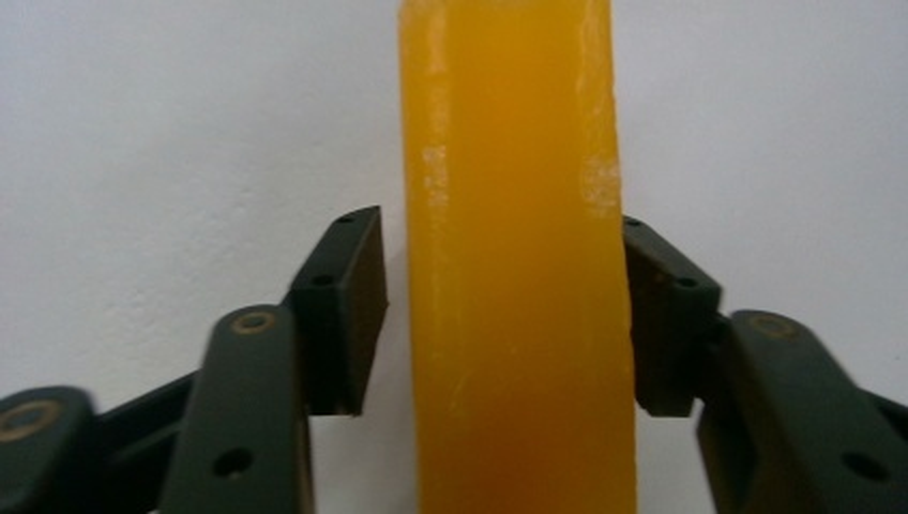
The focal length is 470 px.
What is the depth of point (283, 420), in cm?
5.6
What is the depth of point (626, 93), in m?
0.129
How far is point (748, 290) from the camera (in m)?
0.127
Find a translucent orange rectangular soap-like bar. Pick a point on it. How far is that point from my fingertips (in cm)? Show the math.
Where the fingertips would meet: at (495, 265), depth ~ 11.2 cm
Translucent orange rectangular soap-like bar: at (521, 311), depth ~ 7.3 cm
Ahead = object depth - fingertip depth = 7.3 - 11.2 = -3.9 cm
Right of the fingertips ~ 0.1 cm
Down from the fingertips ~ 0.7 cm
Total distance = sqrt(ahead**2 + right**2 + down**2) = sqrt((-3.9)**2 + 0.1**2 + 0.7**2) = 4.0 cm
